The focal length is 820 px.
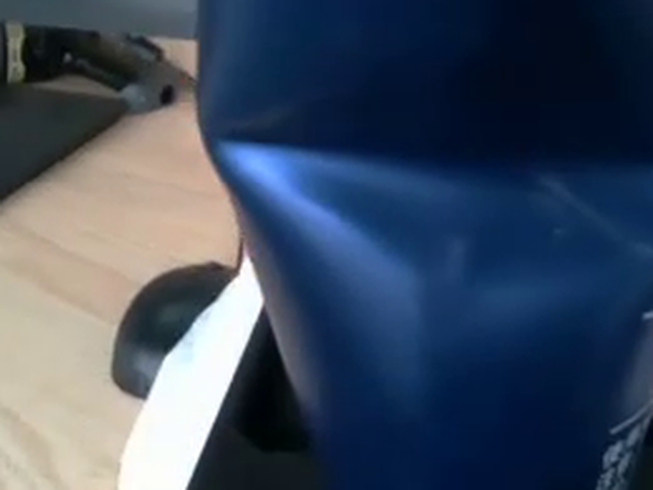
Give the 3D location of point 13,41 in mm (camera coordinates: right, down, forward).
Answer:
(-251, -165, 677)

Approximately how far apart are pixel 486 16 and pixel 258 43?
0.014 meters

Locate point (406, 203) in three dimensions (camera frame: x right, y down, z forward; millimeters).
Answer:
(5, -3, 50)

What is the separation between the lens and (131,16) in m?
0.459

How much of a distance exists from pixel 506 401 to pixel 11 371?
1.170ft

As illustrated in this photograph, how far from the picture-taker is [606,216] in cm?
4.9

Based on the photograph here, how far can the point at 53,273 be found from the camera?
43.9 centimetres

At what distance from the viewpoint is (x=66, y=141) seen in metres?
0.556

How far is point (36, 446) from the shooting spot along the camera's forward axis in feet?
1.100

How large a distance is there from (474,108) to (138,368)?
0.318 m

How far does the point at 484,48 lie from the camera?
45 mm

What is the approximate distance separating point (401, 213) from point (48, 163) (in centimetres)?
52.2

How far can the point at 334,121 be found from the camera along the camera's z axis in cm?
4.9

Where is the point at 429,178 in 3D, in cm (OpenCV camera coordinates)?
(0.6, -0.4, 4.9)

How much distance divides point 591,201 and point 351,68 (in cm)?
1.6

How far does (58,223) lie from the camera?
480mm

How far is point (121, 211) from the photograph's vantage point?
489 millimetres
